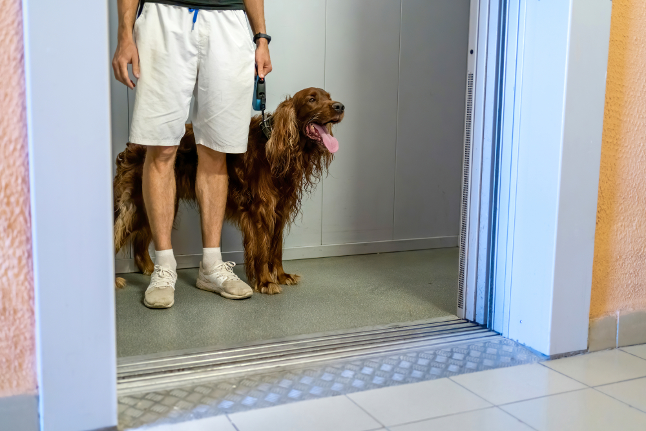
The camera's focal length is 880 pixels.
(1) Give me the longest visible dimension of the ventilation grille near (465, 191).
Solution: 0.76 m
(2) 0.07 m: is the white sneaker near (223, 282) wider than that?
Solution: yep
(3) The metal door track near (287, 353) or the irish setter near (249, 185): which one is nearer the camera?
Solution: the metal door track
